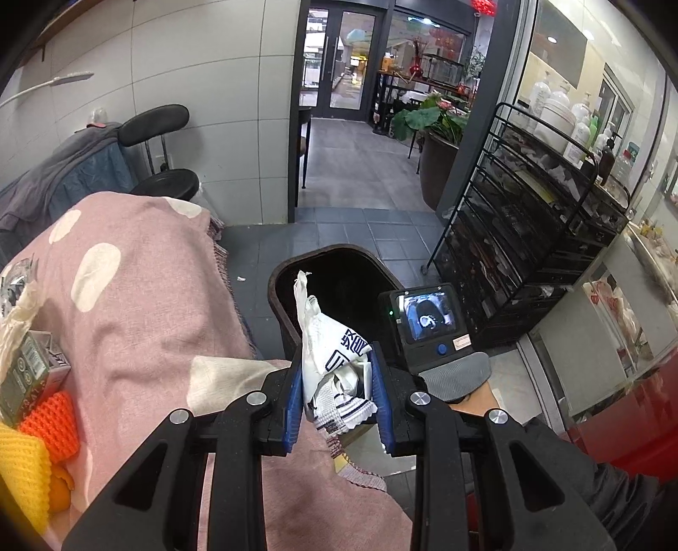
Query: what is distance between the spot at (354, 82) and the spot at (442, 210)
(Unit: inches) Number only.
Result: 123.5
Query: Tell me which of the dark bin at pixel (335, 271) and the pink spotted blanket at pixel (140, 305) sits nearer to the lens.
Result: pink spotted blanket
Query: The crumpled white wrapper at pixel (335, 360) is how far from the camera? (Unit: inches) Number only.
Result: 4.1
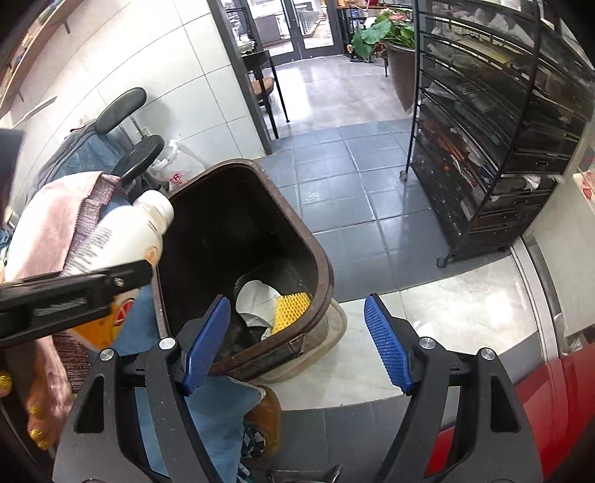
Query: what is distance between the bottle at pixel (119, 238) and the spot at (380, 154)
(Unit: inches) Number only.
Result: 46.1
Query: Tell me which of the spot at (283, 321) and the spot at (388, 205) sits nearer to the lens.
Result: spot at (283, 321)
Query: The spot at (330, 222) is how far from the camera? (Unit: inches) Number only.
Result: 35.3
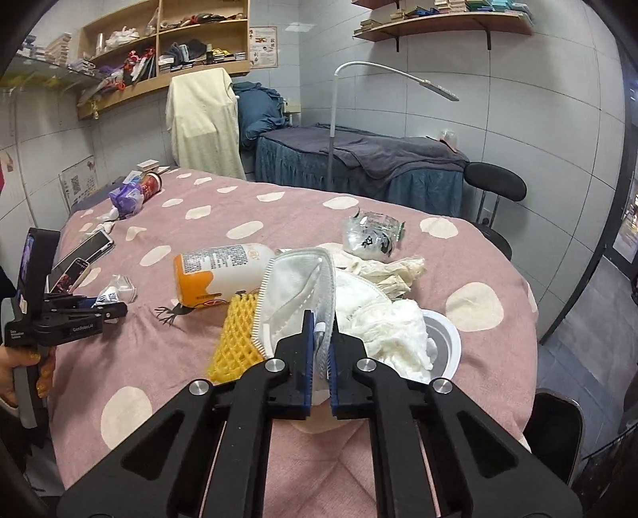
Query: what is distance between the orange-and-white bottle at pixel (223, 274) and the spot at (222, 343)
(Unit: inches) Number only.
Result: 3.2
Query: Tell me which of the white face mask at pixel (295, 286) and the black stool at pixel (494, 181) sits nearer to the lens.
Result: white face mask
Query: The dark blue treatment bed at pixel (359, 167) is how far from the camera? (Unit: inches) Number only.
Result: 32.3
